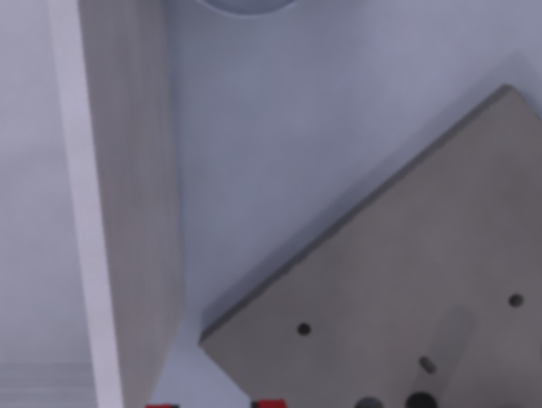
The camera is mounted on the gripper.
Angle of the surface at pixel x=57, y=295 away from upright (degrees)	90
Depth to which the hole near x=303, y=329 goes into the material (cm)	1.0
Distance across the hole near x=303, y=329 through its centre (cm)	0.6
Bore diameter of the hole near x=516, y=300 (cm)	0.6
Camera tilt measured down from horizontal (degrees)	76
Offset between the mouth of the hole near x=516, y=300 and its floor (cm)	0.6
